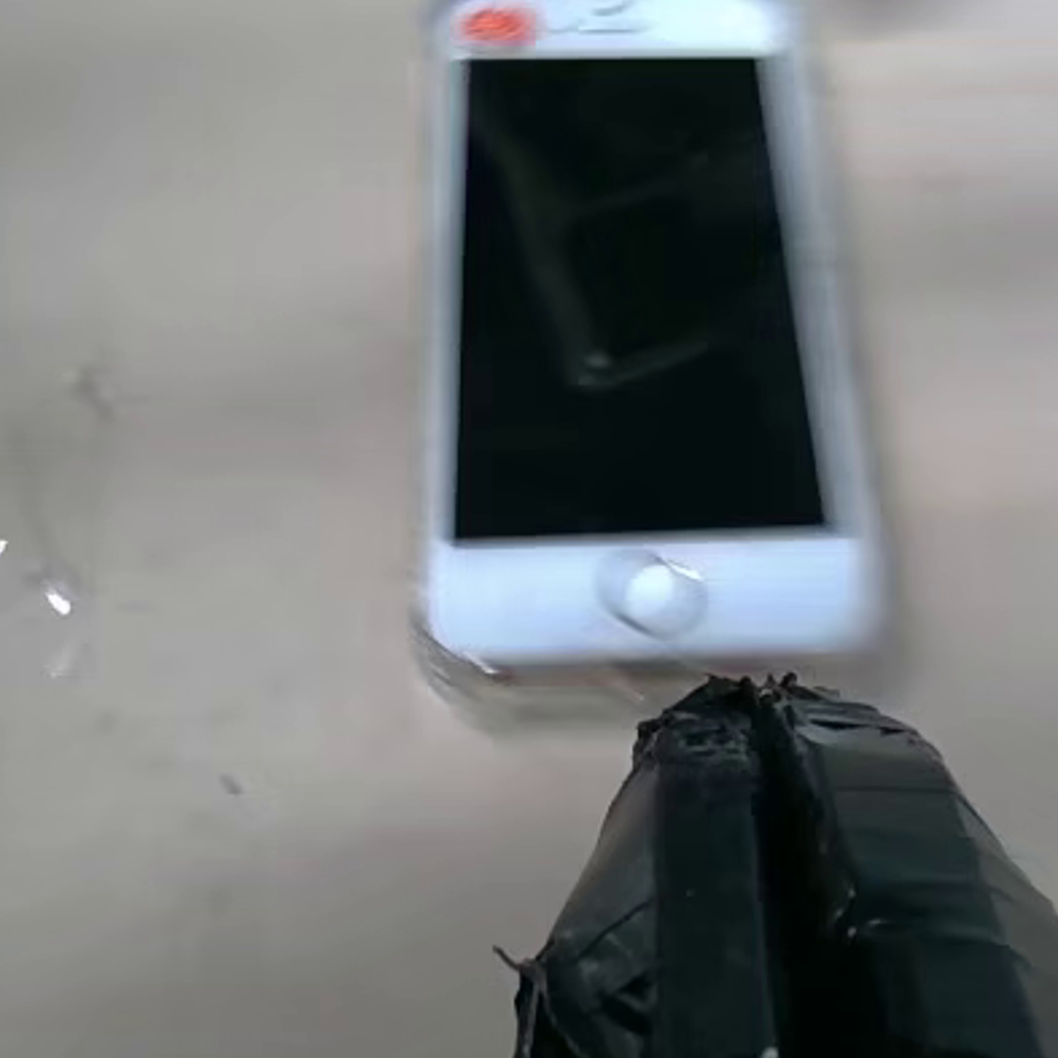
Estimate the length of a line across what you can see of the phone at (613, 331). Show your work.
Actual span ≈ 6.0 cm
Edges: (432, 338), (841, 323)
Apparent span = √((841 - 432)² + (338 - 323)²) = 409 px
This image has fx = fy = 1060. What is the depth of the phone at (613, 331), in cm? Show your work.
Depth = focal length × actual span / apparent span = 1060 × 6.0 / 409 = 15.6 cm
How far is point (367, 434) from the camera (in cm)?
14.8
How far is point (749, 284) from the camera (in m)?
0.158
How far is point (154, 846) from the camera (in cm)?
13.0
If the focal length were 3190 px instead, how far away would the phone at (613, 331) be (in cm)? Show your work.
Depth = focal length × actual span / apparent span = 3190 × 6.0 / 409 = 46.8 cm
